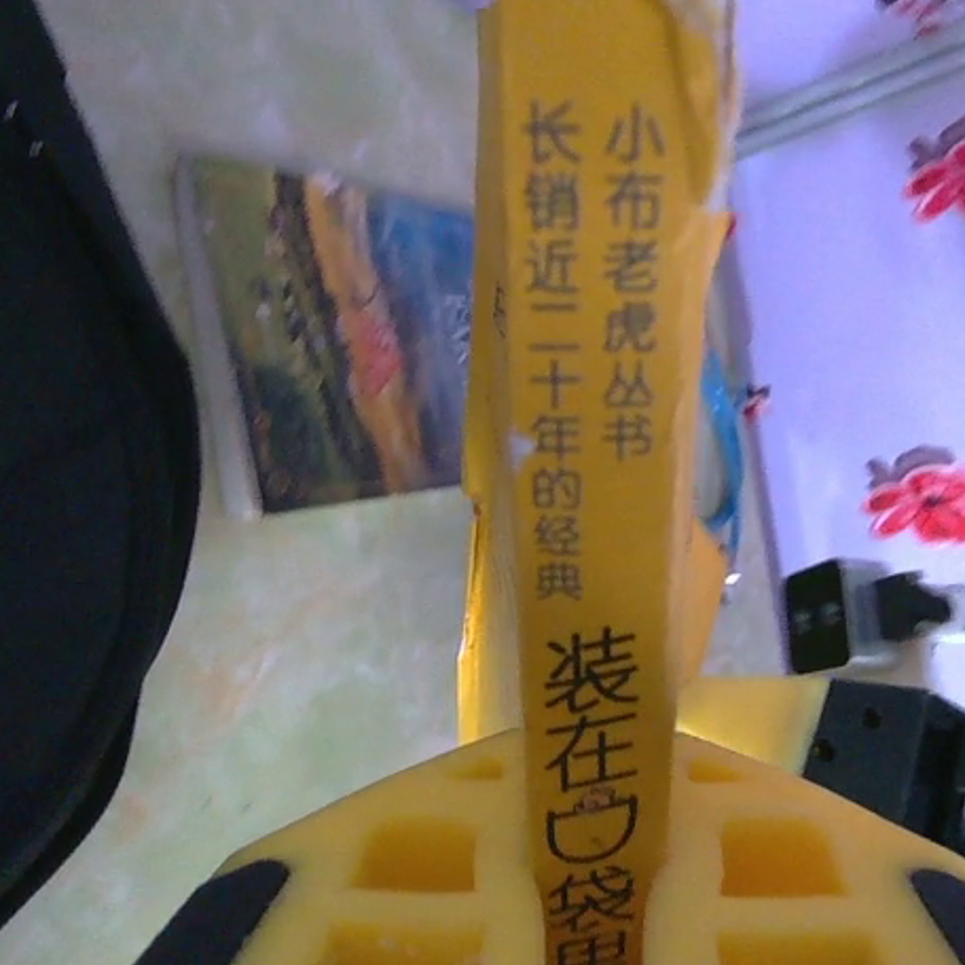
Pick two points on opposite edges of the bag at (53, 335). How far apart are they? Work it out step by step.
Physical size ≈ 21.7 cm
Edges: (53, 47), (53, 868)
Apparent size = 868 − 47 = 821 px
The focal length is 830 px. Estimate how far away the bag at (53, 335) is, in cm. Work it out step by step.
Depth = focal length × physical size ÷ apparent size = 830 × 21.7 ÷ 821 = 21.9 cm
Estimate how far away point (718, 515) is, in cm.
66.4
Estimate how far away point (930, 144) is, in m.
0.699
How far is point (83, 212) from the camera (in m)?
0.236
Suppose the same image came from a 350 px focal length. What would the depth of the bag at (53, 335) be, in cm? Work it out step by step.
Depth = focal length × physical size ÷ apparent size = 350 × 21.7 ÷ 821 = 9.3 cm
